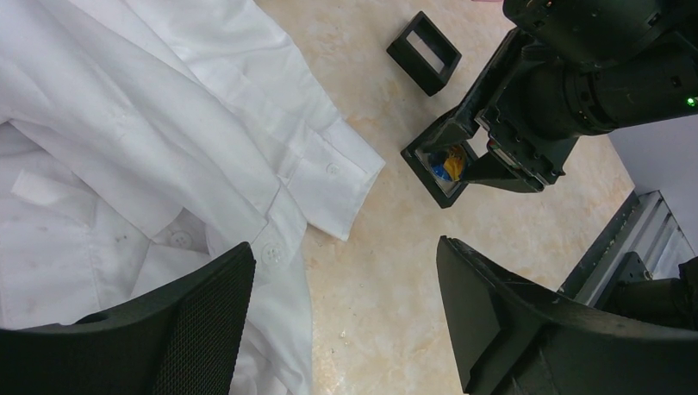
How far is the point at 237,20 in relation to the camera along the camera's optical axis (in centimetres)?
27.2

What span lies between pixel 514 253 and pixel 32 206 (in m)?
0.396

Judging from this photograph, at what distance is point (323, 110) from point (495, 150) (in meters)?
0.138

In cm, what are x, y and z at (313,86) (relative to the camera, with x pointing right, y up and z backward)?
(-2.9, 9.1, -30.6)

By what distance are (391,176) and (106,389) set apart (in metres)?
0.292

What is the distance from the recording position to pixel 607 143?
60.7 centimetres

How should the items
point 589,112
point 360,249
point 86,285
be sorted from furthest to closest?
point 360,249 > point 589,112 > point 86,285

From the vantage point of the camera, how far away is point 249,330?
0.675 ft

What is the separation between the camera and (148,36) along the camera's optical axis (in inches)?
8.78

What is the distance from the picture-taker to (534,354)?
73 mm

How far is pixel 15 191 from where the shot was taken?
0.516 feet

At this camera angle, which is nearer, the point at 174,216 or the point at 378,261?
the point at 174,216

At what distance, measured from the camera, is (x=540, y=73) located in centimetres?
25.0

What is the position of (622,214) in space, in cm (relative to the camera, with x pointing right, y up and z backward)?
(42.2, -2.6, -56.7)

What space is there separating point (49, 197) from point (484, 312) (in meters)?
0.188

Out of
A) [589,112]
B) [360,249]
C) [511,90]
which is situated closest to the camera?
[589,112]

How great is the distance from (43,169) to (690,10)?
310 millimetres

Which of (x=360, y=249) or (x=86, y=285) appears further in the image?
(x=360, y=249)

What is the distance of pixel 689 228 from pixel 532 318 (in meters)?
0.803

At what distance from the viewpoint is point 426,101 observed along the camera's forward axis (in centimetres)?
39.5

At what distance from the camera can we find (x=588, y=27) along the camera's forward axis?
6.58 inches

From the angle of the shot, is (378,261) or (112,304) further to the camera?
(378,261)

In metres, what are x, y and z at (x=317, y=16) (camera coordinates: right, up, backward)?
(-0.029, 0.169, -0.348)
